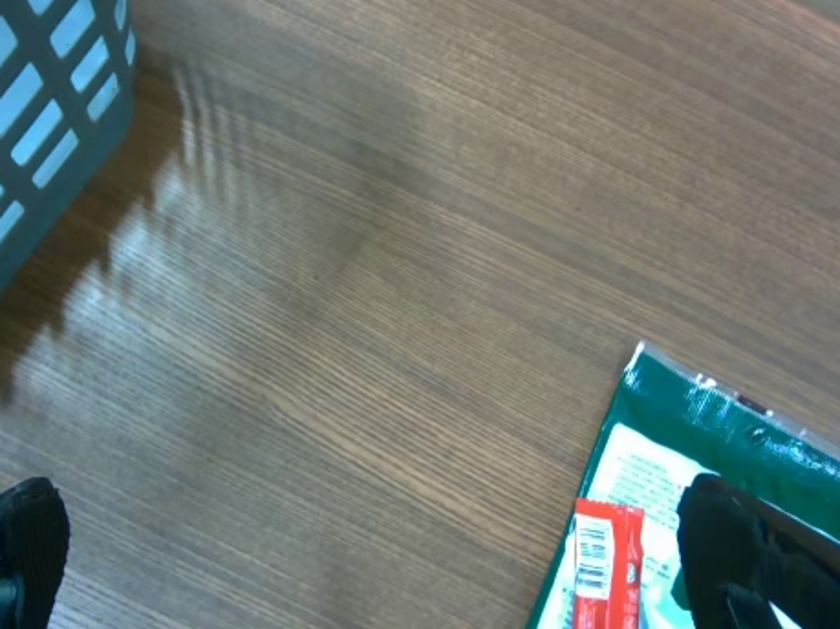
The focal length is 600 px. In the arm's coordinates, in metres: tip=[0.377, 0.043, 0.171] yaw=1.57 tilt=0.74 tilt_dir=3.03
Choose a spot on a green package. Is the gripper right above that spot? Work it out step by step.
Green package: at (687, 428)
Going straight down, the gripper lands at: (330, 486)
Offset right in the image ≈ 0.175 m
Offset up in the image ≈ 0.028 m
Image right, in the arm's axes = (cos(yaw), sin(yaw)) = (cos(1.57), sin(1.57)) = (0.001, 1.000)
Image up, in the arm's axes = (-sin(yaw), cos(yaw)) = (-1.000, 0.001)
Move = offset right * image right + offset up * image up = 0.175 * (0.001, 1.000) + 0.028 * (-1.000, 0.001) = (-0.028, 0.175) m
New position = tip + move = (0.377, 0.043) + (-0.028, 0.175) = (0.349, 0.218) m
Distance to move = sqrt((-0.028)^2 + 0.175^2) = 0.177 m
Lined up (within 0.02 m)? 0.177 >= 0.02, so no
